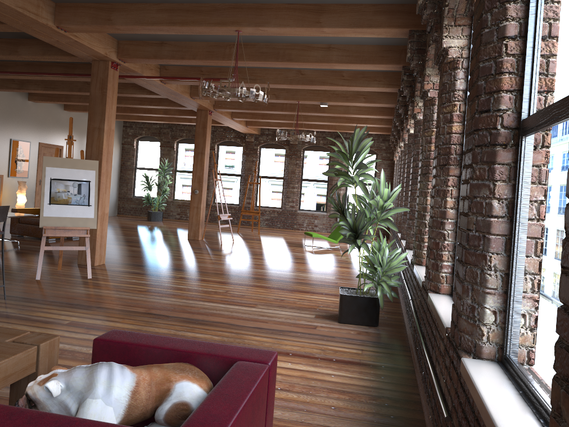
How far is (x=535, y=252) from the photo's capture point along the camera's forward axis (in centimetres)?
185

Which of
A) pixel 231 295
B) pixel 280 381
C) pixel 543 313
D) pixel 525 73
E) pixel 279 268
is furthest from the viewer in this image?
pixel 279 268

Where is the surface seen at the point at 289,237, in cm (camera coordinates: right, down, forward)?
(14, 67, 1427)

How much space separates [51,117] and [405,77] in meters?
10.6

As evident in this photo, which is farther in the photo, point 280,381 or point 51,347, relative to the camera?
point 280,381

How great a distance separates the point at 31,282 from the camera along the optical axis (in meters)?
6.15

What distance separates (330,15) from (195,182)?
282 inches

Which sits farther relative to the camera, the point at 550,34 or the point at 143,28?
the point at 143,28

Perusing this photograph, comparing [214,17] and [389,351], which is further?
[214,17]

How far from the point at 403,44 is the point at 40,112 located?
409 inches

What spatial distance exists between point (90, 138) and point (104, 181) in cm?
68

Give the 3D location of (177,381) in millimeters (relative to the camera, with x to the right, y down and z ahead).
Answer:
(-420, 661, 1997)

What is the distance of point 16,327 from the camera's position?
436 centimetres

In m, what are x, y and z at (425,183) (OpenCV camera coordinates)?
(1.45, -0.31, 5.08)

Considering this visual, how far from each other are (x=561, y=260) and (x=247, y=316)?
14.5 feet

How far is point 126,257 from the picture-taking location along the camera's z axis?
8.50 metres

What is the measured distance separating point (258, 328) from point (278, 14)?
3.34 meters

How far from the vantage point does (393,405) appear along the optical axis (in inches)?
131

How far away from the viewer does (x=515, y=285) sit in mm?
2076

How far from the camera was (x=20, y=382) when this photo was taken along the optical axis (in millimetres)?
2406

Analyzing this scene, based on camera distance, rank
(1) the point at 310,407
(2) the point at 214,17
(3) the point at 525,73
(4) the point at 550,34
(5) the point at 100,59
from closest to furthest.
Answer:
(4) the point at 550,34 < (3) the point at 525,73 < (1) the point at 310,407 < (2) the point at 214,17 < (5) the point at 100,59

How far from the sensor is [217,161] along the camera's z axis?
664 inches

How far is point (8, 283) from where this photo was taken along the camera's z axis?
597 cm
